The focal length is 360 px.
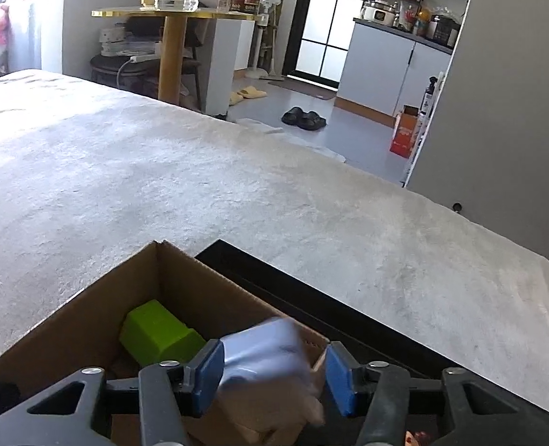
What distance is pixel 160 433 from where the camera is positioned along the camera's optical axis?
0.057m

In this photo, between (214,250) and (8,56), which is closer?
(214,250)

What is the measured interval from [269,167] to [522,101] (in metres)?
1.123

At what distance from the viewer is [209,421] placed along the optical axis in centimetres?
19.6

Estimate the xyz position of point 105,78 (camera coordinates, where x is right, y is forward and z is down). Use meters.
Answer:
(-0.729, 1.355, -0.651)

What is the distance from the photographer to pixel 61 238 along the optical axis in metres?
0.361

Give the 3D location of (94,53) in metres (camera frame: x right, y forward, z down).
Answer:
(-0.829, 1.389, -0.816)

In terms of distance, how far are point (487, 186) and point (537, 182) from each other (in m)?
0.223

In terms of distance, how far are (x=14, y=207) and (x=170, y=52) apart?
2.527 feet

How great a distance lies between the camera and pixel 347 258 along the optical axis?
43.5cm

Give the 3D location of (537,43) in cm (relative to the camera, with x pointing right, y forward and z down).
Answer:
(96.0, 93.6, -69.7)

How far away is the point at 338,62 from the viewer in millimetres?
2820

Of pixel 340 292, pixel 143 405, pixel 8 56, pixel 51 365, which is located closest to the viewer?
pixel 143 405

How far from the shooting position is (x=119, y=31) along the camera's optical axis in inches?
54.04

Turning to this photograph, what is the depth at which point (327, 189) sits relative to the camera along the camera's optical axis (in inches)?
22.52

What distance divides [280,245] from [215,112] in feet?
5.115

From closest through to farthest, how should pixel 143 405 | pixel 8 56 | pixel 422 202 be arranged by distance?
pixel 143 405 → pixel 422 202 → pixel 8 56

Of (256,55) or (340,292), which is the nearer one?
(340,292)

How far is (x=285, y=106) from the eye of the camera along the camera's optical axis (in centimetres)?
232.6

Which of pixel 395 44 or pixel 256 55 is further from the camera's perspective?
pixel 256 55

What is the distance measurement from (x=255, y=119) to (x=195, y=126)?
4.496 ft

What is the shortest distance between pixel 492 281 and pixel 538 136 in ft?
3.449

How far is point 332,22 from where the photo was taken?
2.673m
